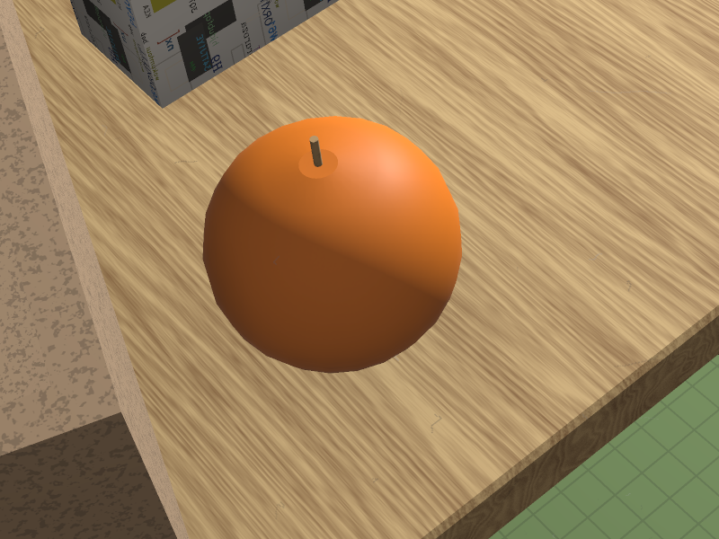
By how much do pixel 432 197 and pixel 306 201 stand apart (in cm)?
3.8

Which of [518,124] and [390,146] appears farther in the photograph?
[518,124]

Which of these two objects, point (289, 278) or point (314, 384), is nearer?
point (289, 278)

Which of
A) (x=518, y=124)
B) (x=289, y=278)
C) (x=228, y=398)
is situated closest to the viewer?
(x=289, y=278)

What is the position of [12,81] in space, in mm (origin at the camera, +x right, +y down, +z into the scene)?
(-90, -49, 346)

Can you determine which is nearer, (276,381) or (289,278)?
(289,278)

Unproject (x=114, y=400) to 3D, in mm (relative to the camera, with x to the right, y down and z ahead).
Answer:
(-51, 27, 281)

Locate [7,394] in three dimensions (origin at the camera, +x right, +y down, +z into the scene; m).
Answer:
(-0.113, 0.040, 0.428)

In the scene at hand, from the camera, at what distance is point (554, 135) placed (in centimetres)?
47.9

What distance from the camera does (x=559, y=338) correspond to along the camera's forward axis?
0.425 m

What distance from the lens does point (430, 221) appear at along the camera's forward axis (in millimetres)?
384

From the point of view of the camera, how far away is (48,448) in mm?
280

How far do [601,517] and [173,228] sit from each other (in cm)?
77.3

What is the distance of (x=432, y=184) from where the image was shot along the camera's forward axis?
0.391 metres

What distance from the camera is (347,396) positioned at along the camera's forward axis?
419 millimetres

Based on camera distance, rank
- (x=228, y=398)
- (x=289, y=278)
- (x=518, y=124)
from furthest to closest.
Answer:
(x=518, y=124) → (x=228, y=398) → (x=289, y=278)

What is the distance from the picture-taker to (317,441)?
0.410 meters

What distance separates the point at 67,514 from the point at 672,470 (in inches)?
37.32

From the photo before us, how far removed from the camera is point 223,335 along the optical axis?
0.438m

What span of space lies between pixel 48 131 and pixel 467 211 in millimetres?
143

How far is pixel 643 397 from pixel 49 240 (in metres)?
0.206

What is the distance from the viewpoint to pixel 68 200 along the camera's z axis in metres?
0.398

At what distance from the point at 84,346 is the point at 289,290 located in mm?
94
